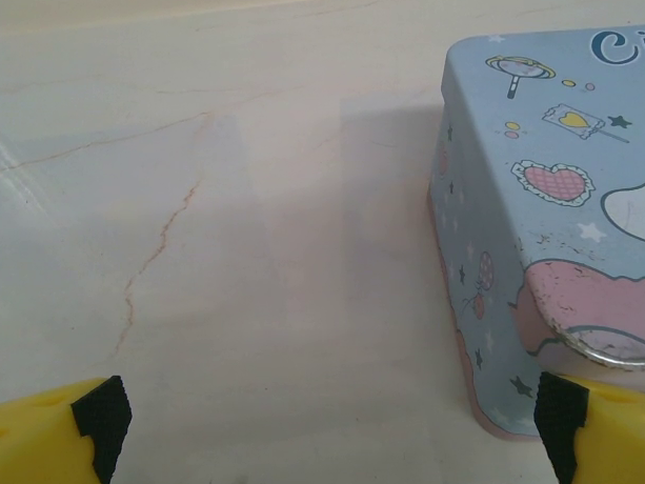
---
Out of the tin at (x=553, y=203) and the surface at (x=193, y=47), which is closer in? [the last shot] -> the tin at (x=553, y=203)
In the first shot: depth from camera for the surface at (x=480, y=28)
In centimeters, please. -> roughly 31 cm
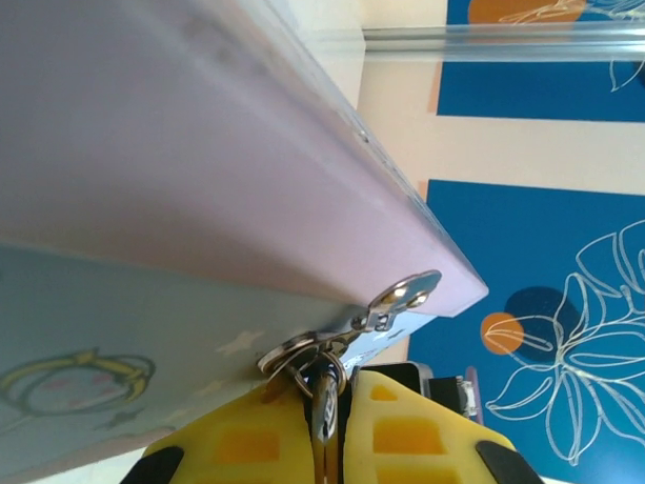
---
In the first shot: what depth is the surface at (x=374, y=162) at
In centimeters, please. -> roughly 23 cm
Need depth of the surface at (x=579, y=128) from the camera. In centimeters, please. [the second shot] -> roughly 64 cm
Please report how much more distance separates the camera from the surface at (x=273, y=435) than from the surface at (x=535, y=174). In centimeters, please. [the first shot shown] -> roughly 4 cm
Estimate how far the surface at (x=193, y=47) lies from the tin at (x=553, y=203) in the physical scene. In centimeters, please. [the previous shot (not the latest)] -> roughly 31 cm
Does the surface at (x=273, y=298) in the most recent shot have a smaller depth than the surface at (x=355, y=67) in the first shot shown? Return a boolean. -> true
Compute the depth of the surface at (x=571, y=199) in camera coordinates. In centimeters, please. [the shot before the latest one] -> roughly 10 cm
